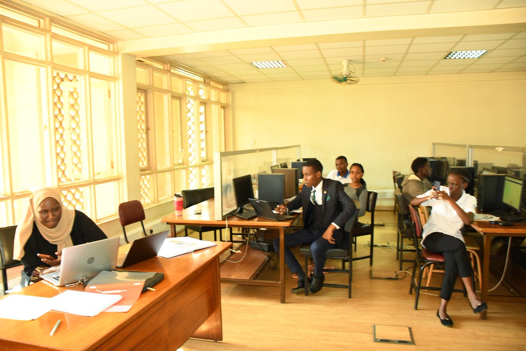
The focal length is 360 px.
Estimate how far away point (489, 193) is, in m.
3.73
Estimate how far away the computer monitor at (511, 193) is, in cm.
346.5
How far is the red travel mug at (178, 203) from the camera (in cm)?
367.8
